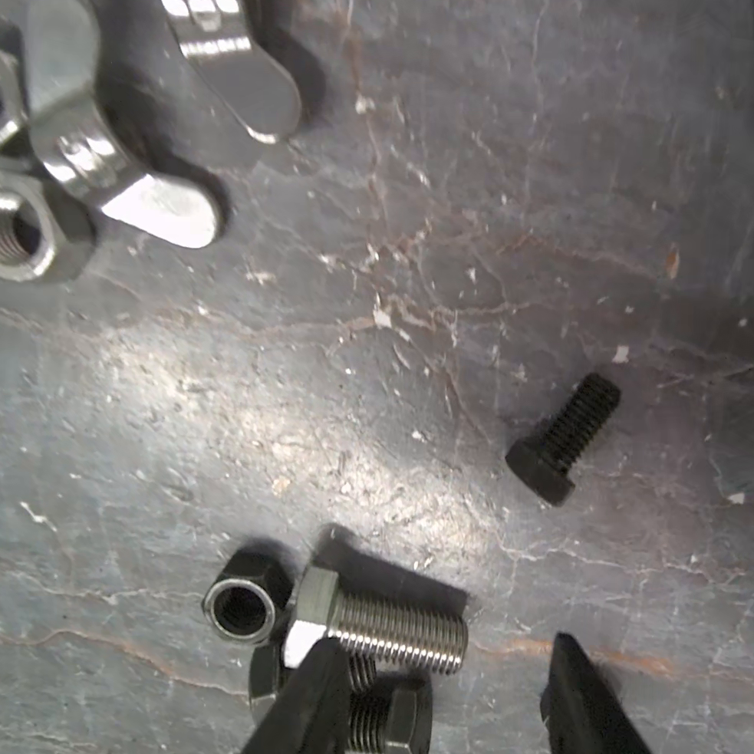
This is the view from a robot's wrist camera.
Given the black nut and the short silver screw located at (394, 624), which one is farther from the end-effector's fingertips?
[A] the black nut
[B] the short silver screw
[A]
Which direction, right or left, would a robot push the black nut to get it to the black screw located at (564, 442)?
[A] right
[B] left
[A]
In the camera image, is the black screw located at (564, 442) up or down from the black nut?
[A] down
[B] up
[B]
